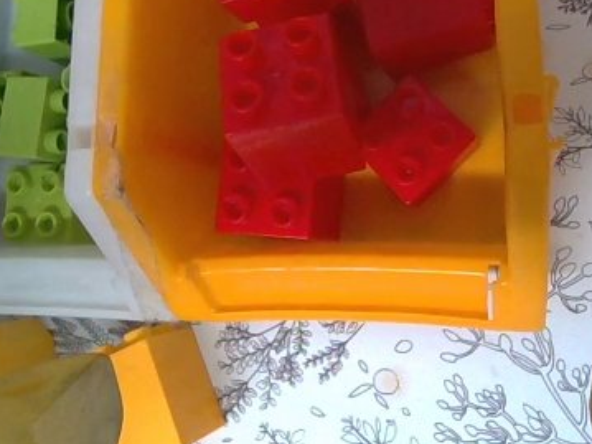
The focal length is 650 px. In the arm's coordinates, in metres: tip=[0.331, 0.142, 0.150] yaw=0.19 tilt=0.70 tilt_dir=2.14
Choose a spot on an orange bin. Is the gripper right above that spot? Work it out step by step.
Orange bin: at (343, 292)
Spot straight below the gripper: (455, 322)
Offset right in the image ≈ -0.033 m
Offset up in the image ≈ 0.008 m
Image right, in the arm's axes = (cos(yaw), sin(yaw)) = (cos(0.19), sin(0.19)) = (0.982, 0.189)
Image up, in the arm's axes = (-sin(yaw), cos(yaw)) = (-0.189, 0.982)
Move = offset right · image right + offset up · image up = -0.033 · (0.982, 0.189) + 0.008 · (-0.189, 0.982) = (-0.034, 0.002) m
New position = tip + move = (0.331, 0.142) + (-0.034, 0.002) = (0.297, 0.144) m
Distance to move = √((-0.034)² + 0.002²) = 0.034 m
Lined up (within 0.02 m)? 0.034 ≥ 0.02, so no
